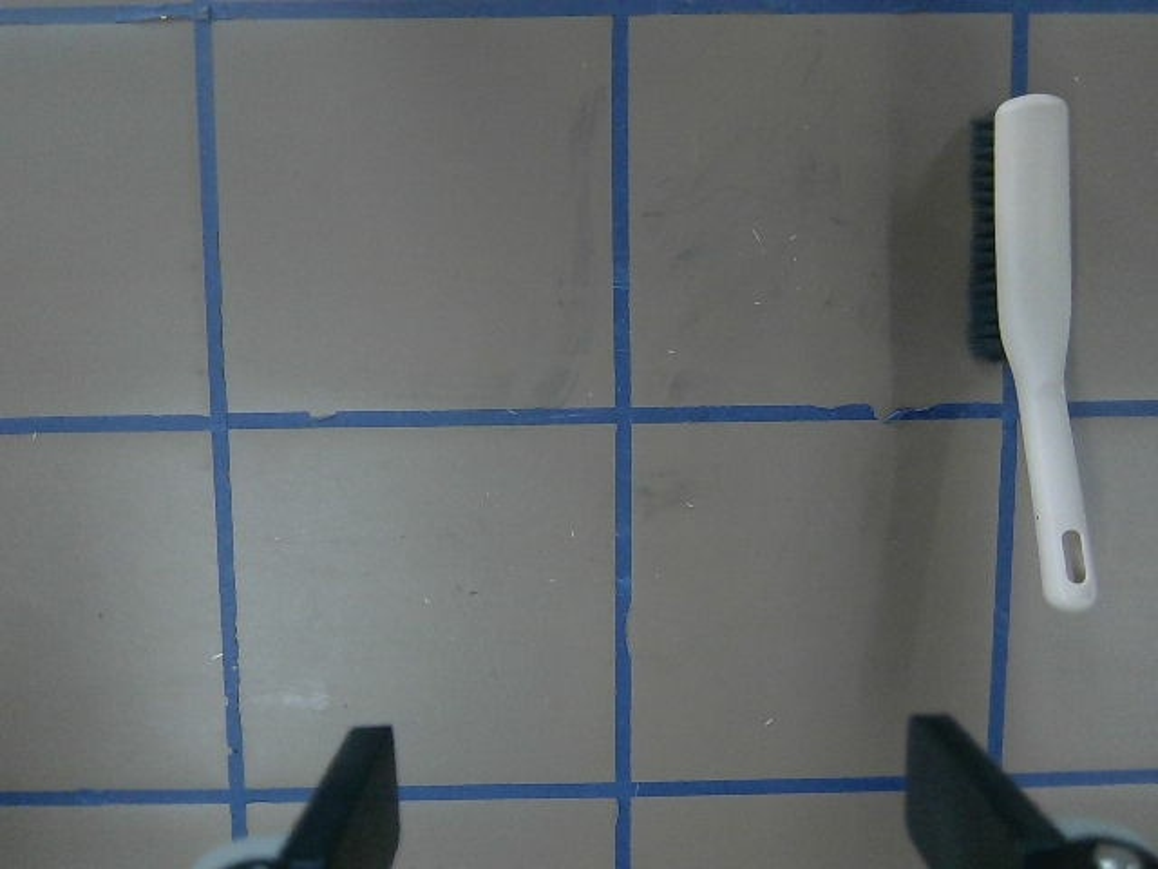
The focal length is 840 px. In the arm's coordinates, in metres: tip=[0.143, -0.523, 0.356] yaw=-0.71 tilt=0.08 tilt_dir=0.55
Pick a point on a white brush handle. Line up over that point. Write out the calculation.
White brush handle: pixel (1032, 136)
Spot straight below the gripper: (594, 514)
Error right in the picture ~ 0.235 m
Error up in the picture ~ 0.204 m
Picture right, in the arm's axes = (cos(yaw), sin(yaw)) = (cos(-0.71), sin(-0.71)) = (0.758, -0.652)
Picture up, in the arm's axes = (-sin(yaw), cos(yaw)) = (0.652, 0.758)
Move = error right * picture right + error up * picture up = 0.235 * (0.758, -0.652) + 0.204 * (0.652, 0.758) = (0.311, 0.001) m
New position = tip + move = (0.143, -0.523) + (0.311, 0.001) = (0.454, -0.522) m
Distance to move = sqrt(0.311**2 + 0.001**2) = 0.311 m
Lined up before the move (within 0.02 m)? 0.311 >= 0.02, so no
